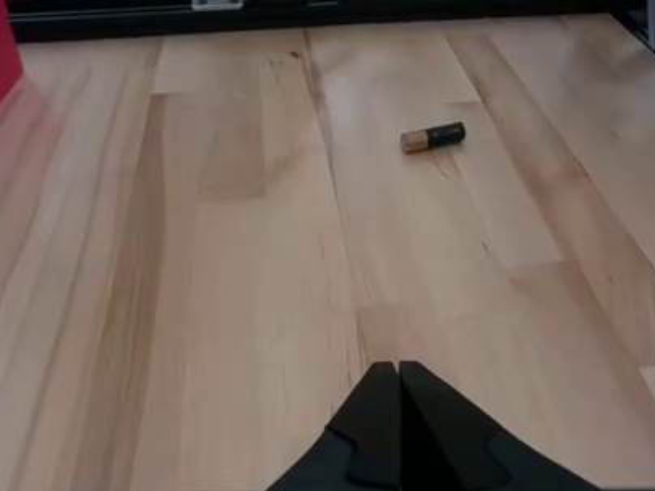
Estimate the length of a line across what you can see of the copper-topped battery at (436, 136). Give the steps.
Real size ~ 5.0 cm
Opposite edges: (400, 144), (464, 131)
Apparent size = sqrt((464 - 400)**2 + (144 - 131)**2) = 65 px
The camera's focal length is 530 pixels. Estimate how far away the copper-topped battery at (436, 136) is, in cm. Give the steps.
Depth = focal length * real size / apparent size = 530 * 5.0 / 65 = 40.8 cm
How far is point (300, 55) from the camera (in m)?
0.493
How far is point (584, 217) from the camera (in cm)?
34.7
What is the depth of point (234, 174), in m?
0.373
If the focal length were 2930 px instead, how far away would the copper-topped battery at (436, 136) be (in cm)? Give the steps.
Depth = focal length * real size / apparent size = 2930 * 5.0 / 65 = 225.4 cm
